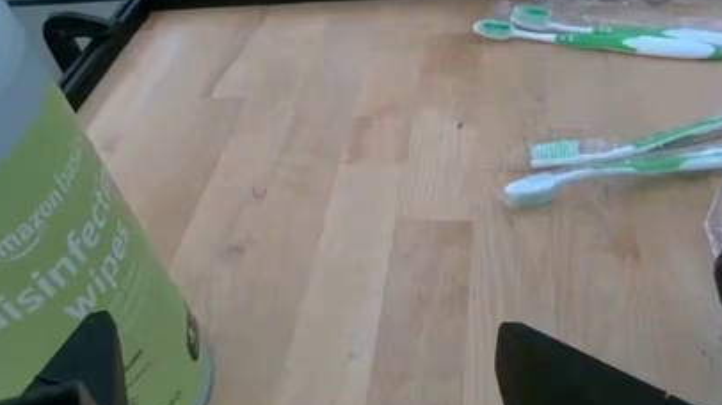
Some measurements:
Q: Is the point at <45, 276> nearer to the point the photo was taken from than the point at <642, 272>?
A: yes
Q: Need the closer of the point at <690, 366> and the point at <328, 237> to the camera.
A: the point at <690, 366>
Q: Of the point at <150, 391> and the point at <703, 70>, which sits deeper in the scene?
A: the point at <703, 70>
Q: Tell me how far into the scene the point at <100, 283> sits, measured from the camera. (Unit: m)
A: around 0.201 m
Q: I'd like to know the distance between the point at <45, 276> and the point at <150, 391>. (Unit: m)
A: around 0.088 m
